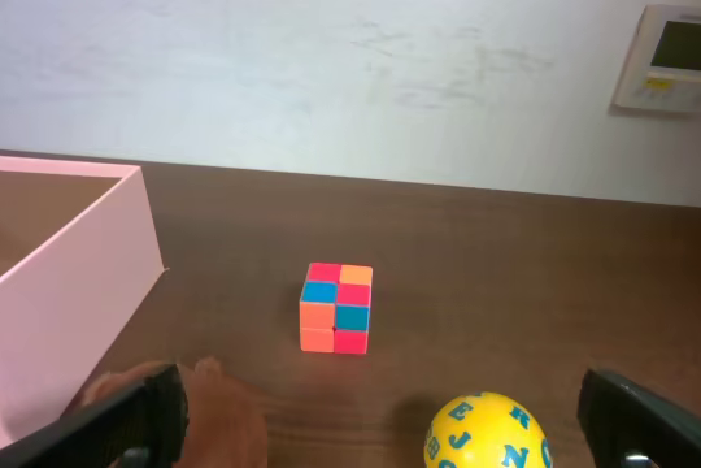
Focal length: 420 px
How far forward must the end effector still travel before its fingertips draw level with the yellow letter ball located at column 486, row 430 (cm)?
~7.6 cm

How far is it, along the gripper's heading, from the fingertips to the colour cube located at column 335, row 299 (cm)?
~18.7 cm

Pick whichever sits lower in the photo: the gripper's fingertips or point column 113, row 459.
point column 113, row 459

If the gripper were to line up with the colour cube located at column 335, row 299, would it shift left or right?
left

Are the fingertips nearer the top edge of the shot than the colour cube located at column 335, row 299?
no

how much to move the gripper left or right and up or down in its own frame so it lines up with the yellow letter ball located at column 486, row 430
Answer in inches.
1.9 in right; 4.1 in down

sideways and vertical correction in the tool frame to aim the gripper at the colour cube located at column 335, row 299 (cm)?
4.0 cm left; 10.1 cm down

